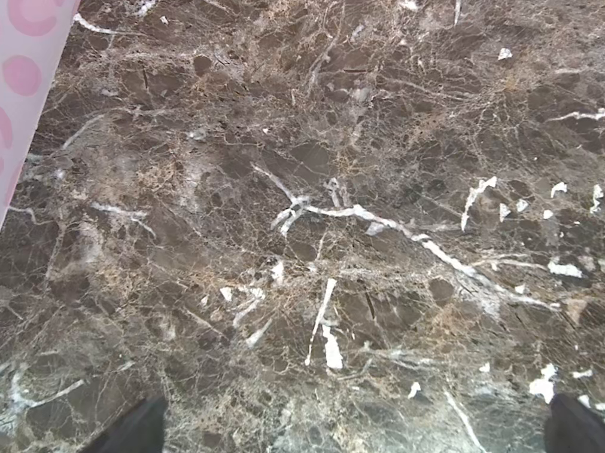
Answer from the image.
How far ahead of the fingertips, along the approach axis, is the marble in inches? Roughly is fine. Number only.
10

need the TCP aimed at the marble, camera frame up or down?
up

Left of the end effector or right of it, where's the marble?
right

